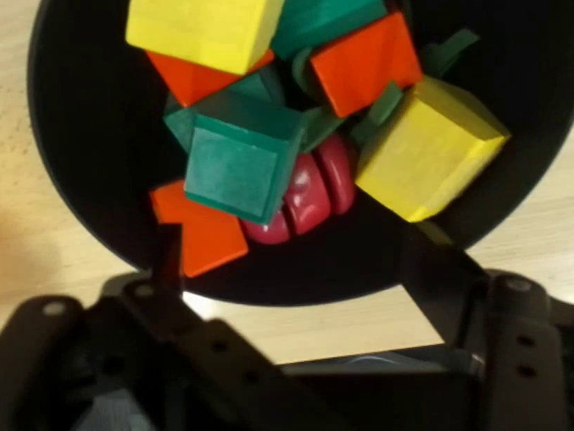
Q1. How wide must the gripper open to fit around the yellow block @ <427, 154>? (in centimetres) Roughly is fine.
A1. roughly 5 centimetres

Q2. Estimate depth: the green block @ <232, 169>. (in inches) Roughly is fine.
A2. Estimated at 7 inches.

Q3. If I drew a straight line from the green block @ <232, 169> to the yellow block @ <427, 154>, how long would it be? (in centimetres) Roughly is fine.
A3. approx 7 centimetres

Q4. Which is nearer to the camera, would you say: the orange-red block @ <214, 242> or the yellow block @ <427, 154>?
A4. The yellow block, it seems.

